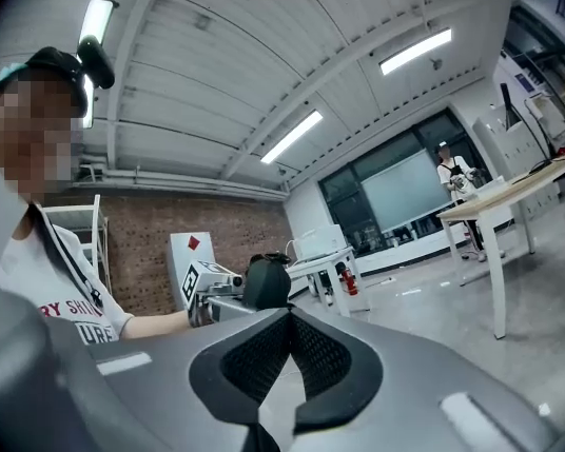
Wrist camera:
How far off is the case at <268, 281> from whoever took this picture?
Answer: 0.20 m
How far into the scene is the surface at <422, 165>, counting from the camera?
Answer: 2.42 m
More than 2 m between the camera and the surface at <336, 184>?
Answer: Yes
